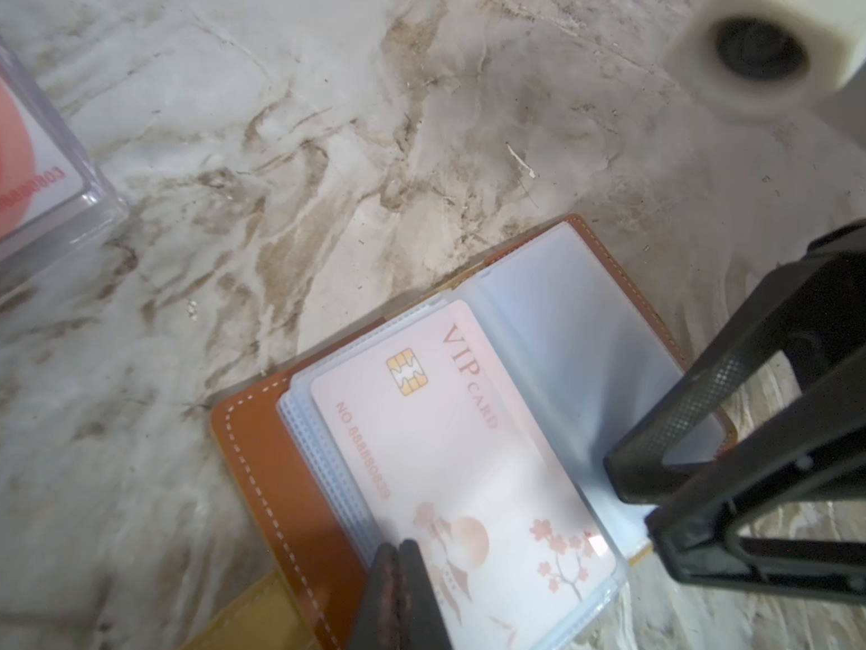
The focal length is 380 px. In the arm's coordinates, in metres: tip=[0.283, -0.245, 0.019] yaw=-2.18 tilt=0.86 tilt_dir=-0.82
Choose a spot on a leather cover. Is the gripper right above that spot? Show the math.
Leather cover: at (261, 442)
Spot straight below the gripper: (383, 566)
Offset right in the picture ~ -0.035 m
Offset up in the picture ~ 0.029 m
Picture right, in the arm's axes = (cos(yaw), sin(yaw)) = (cos(-2.18), sin(-2.18)) = (-0.572, -0.820)
Picture up, in the arm's axes = (-sin(yaw), cos(yaw)) = (0.820, -0.572)
Move = offset right * picture right + offset up * picture up = -0.035 * (-0.572, -0.820) + 0.029 * (0.820, -0.572) = (0.044, 0.012) m
Goal = tip + move = (0.283, -0.245) + (0.044, 0.012) = (0.327, -0.233) m
Length of the move = sqrt(0.044**2 + 0.012**2) = 0.046 m
Lined up (within 0.02 m)? 0.046 >= 0.02, so no
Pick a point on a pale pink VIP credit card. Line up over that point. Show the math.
Pale pink VIP credit card: at (447, 442)
Spot straight below the gripper: (383, 566)
Offset right in the picture ~ 0.015 m
Offset up in the picture ~ 0.030 m
Picture right, in the arm's axes = (cos(yaw), sin(yaw)) = (cos(-2.18), sin(-2.18)) = (-0.572, -0.820)
Picture up, in the arm's axes = (-sin(yaw), cos(yaw)) = (0.820, -0.572)
Move = offset right * picture right + offset up * picture up = 0.015 * (-0.572, -0.820) + 0.030 * (0.820, -0.572) = (0.016, -0.029) m
Goal = tip + move = (0.283, -0.245) + (0.016, -0.029) = (0.299, -0.274) m
Length of the move = sqrt(0.016**2 + (-0.029)**2) = 0.033 m
Lined up before the move (within 0.02 m)? 0.033 >= 0.02, so no
